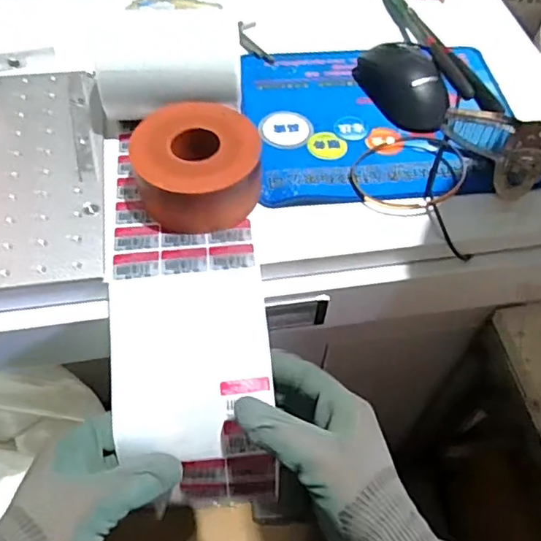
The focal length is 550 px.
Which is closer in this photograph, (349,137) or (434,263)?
(434,263)

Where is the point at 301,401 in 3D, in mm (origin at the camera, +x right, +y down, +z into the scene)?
(23, 101, 410)

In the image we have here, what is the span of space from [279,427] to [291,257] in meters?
0.14

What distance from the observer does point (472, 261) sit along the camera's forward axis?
0.47 meters

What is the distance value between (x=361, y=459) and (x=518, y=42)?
518mm

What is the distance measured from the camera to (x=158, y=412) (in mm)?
380

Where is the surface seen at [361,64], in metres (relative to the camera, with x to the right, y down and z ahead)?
(0.091, -0.205, 0.561)

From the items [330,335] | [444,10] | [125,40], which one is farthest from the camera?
[444,10]

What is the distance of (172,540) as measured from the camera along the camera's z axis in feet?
2.72

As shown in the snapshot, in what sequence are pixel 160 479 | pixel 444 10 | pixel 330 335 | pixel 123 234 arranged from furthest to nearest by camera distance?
pixel 444 10 → pixel 330 335 → pixel 123 234 → pixel 160 479

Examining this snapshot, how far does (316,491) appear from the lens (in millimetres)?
319

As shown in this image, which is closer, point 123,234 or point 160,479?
point 160,479

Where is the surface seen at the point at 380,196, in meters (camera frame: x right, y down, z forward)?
(0.093, -0.062, 0.468)

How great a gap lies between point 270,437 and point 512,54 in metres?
0.52

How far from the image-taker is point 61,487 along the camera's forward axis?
0.32 metres

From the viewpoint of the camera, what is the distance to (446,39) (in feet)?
2.09

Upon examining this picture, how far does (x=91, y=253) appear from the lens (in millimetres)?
419

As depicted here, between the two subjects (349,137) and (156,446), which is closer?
(156,446)

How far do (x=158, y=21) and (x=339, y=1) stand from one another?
0.26 meters

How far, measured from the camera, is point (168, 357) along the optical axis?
1.282ft

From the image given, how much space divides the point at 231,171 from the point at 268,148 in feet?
0.30

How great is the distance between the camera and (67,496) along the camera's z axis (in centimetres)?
31.5

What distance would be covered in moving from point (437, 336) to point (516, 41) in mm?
342
